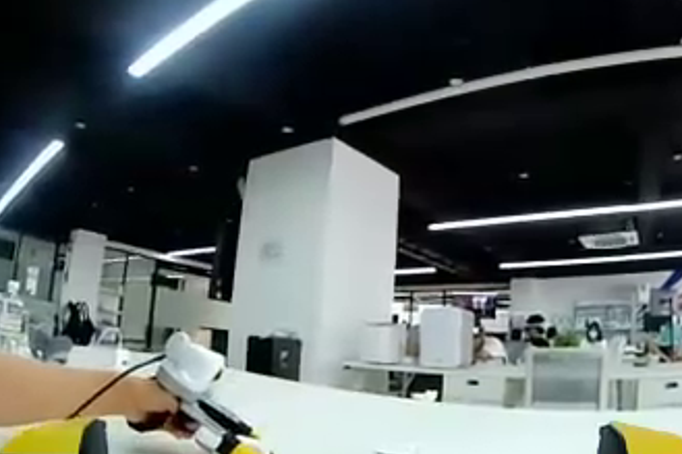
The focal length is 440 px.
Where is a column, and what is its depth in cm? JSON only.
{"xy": [316, 258], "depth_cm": 345.1}
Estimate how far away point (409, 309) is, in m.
5.404
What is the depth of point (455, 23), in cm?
246.0
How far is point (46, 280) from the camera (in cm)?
543.5
